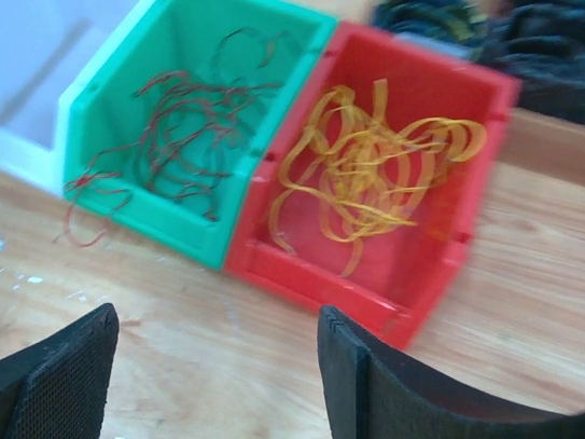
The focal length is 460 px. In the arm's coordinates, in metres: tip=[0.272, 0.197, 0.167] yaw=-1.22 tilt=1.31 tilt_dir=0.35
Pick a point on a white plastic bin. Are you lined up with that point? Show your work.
White plastic bin: pixel (21, 49)
Where the gripper would land if lowered vertically: (232, 394)
Gap right in the image ≈ -0.171 m
Gap up in the image ≈ 0.262 m
Image right, in the arm's axes = (cos(yaw), sin(yaw)) = (cos(-1.22), sin(-1.22)) = (0.344, -0.939)
Image up, in the arm's axes = (-sin(yaw), cos(yaw)) = (0.939, 0.344)
Move = gap right × image right + gap up × image up = -0.171 × (0.344, -0.939) + 0.262 × (0.939, 0.344) = (0.187, 0.251) m
Goal = tip + move = (0.272, 0.197) + (0.187, 0.251) = (0.459, 0.448) m
Distance to move = √(0.187² + 0.251²) = 0.313 m
Lined up (within 0.02 m)? 0.313 ≥ 0.02, so no
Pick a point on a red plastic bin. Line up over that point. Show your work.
Red plastic bin: pixel (440, 86)
Where the gripper would land if lowered vertically: (232, 394)
Gap right in the image ≈ 0.137 m
Gap up in the image ≈ 0.183 m
Image right, in the arm's axes = (cos(yaw), sin(yaw)) = (cos(-1.22), sin(-1.22)) = (0.344, -0.939)
Image up, in the arm's axes = (-sin(yaw), cos(yaw)) = (0.939, 0.344)
Move = gap right × image right + gap up × image up = 0.137 × (0.344, -0.939) + 0.183 × (0.939, 0.344) = (0.219, -0.066) m
Goal = tip + move = (0.272, 0.197) + (0.219, -0.066) = (0.491, 0.131) m
Distance to move = √(0.219² + (-0.066)²) = 0.229 m
Already lined up (within 0.02 m)? 0.229 ≥ 0.02, so no
